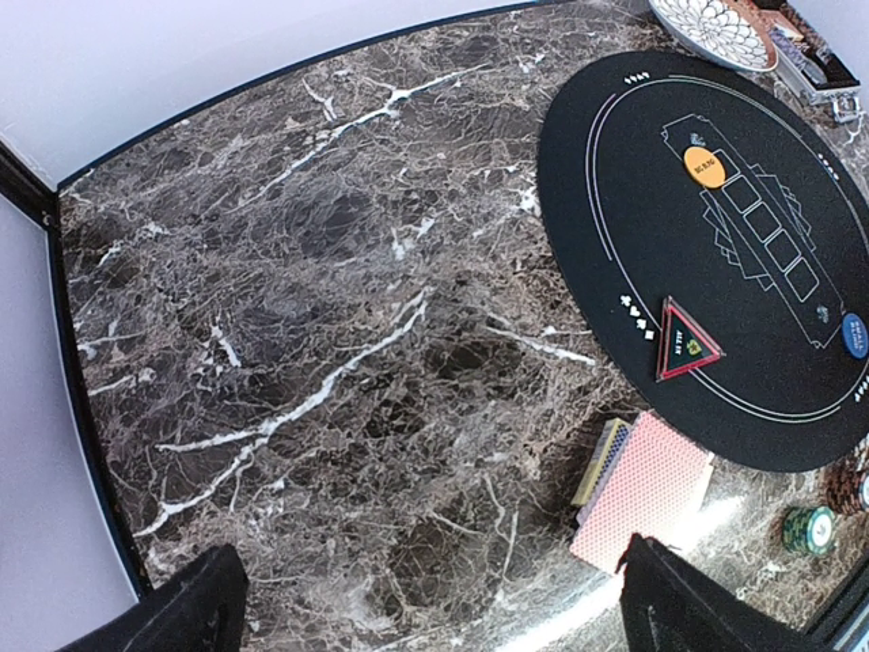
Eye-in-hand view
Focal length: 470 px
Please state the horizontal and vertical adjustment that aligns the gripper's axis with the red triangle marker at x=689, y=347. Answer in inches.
8.1 inches to the right; 2.4 inches down
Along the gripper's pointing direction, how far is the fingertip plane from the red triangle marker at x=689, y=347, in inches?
approx. 9.1 inches
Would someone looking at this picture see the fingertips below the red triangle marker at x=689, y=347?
yes
